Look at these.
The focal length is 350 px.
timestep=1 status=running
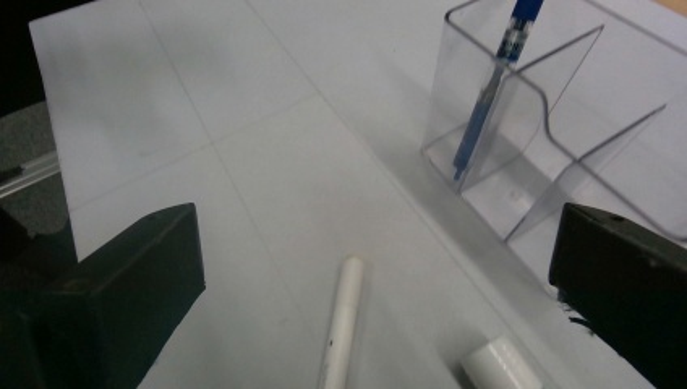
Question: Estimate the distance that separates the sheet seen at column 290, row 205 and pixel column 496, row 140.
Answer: around 129 millimeters

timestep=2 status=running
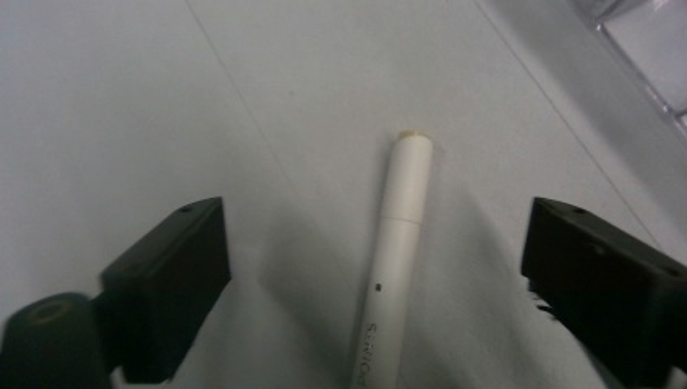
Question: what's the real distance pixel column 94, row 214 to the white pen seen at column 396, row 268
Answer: around 101 millimeters

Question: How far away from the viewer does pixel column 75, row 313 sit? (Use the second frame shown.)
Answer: around 51 millimeters

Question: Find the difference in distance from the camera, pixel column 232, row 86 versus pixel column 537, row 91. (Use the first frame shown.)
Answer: around 159 millimeters

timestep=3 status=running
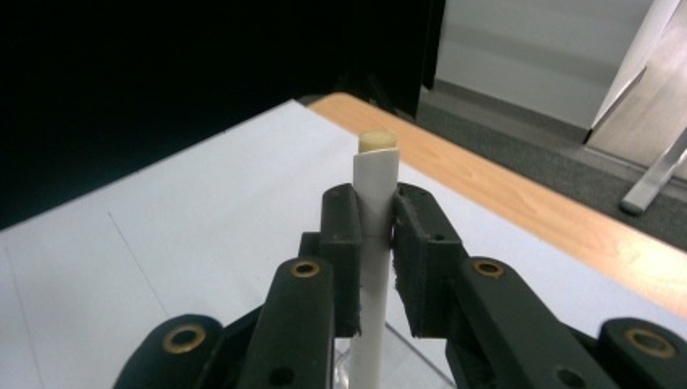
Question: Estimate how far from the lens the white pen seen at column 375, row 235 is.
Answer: around 99 millimeters

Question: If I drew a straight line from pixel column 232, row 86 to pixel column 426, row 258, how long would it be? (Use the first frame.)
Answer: around 208 millimeters

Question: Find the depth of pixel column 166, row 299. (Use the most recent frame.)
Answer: around 311 millimeters

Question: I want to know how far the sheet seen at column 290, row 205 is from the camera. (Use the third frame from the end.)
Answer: around 232 millimeters

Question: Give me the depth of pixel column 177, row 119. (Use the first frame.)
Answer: around 277 millimeters

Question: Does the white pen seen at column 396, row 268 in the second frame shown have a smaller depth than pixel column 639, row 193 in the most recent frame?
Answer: yep

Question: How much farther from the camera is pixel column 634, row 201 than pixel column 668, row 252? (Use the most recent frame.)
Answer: around 834 millimeters

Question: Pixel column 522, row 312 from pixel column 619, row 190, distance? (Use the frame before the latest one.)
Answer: around 53 millimeters

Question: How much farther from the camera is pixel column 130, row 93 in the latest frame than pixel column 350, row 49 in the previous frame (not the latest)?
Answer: 491 millimeters

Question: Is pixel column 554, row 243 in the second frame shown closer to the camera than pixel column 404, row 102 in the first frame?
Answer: yep

